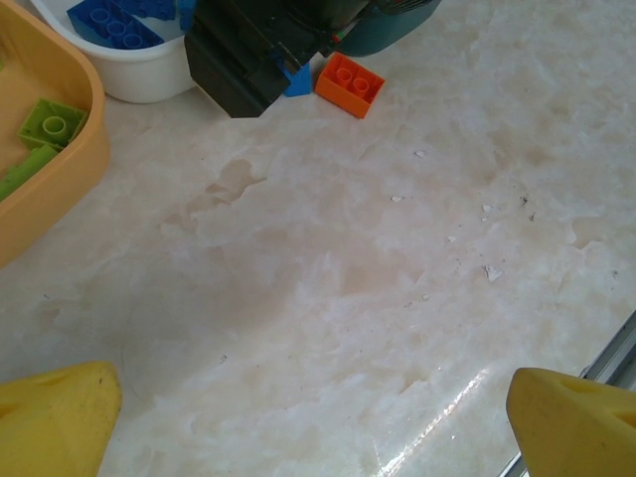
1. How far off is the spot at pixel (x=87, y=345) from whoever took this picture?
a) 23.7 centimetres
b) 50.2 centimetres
a) 23.7 centimetres
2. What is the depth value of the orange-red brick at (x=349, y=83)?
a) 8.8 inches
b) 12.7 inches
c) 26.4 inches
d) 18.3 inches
b) 12.7 inches
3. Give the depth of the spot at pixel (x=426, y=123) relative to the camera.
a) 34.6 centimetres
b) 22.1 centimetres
a) 34.6 centimetres
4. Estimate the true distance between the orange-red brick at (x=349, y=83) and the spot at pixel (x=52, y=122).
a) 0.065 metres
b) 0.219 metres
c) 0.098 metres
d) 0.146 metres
b) 0.219 metres
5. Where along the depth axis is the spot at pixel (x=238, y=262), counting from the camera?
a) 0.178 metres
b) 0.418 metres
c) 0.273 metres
c) 0.273 metres
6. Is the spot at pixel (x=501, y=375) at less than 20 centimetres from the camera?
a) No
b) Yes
a) No
